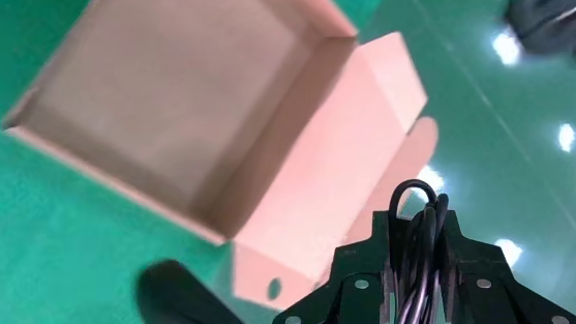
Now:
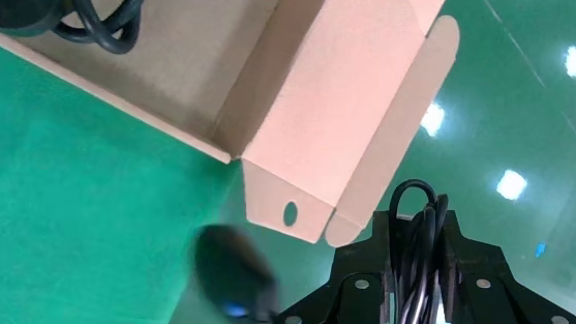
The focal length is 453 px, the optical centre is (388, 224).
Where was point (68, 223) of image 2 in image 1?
[71, 297]
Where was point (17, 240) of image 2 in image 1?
[24, 313]
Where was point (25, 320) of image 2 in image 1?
out of view
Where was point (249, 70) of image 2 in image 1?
[246, 166]
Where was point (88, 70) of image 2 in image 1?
[105, 168]
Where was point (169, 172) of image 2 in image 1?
[166, 253]
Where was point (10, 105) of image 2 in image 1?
[36, 197]
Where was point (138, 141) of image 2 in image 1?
[141, 226]
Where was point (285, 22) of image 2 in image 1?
[281, 126]
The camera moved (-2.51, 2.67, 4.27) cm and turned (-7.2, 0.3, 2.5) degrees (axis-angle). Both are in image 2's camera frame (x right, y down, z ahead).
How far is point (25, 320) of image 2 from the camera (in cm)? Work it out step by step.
In image 1: out of view, so can't triangulate
Estimated depth: about 33.1 cm
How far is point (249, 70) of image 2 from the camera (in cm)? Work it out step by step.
In image 1: (246, 166)
Lens distortion: small
Corrected for the turn = (246, 166) rotated by (7.2, -0.3, -2.5) degrees = (236, 113)
Shift in y = 113 - 70 = 43 px
Pixels from centre = 113 - 224 = -111 px
Depth = (focal length * move down - pixels from centre * move ahead) / shift = (453 * 2.67 - (-111) * 4.27) / 43 = (1209.51 - (-473.97)) / 43 = 1683.48 / 43 = 39.2 cm
